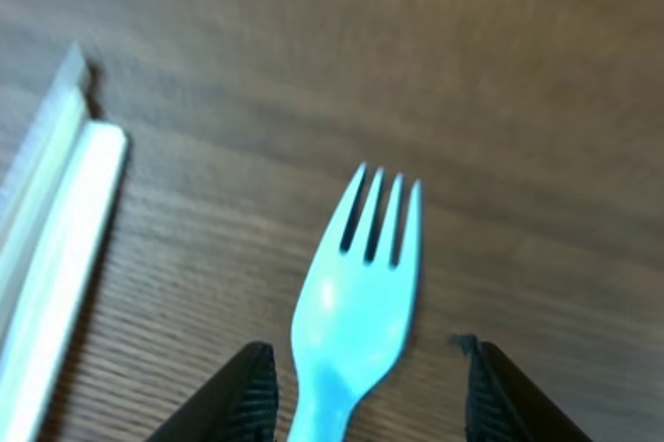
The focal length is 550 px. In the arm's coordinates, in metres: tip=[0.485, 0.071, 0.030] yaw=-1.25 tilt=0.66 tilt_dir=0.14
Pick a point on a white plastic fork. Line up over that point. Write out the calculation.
White plastic fork: pixel (354, 306)
Spot straight below the gripper: (350, 343)
Error right in the picture ≈ 0.001 m
Error up in the picture ≈ 0.009 m
Picture right, in the arm's axes = (cos(yaw), sin(yaw)) = (cos(-1.25), sin(-1.25)) = (0.315, -0.949)
Picture up, in the arm's axes = (-sin(yaw), cos(yaw)) = (0.949, 0.315)
Move = error right * picture right + error up * picture up = 0.001 * (0.315, -0.949) + 0.009 * (0.949, 0.315) = (0.009, 0.002) m
Goal = tip + move = (0.485, 0.071) + (0.009, 0.002) = (0.494, 0.073) m
Length of the move = sqrt(0.009^2 + 0.002^2) = 0.009 m
Lined up already (within 0.02 m)? 0.009 < 0.02, so yes
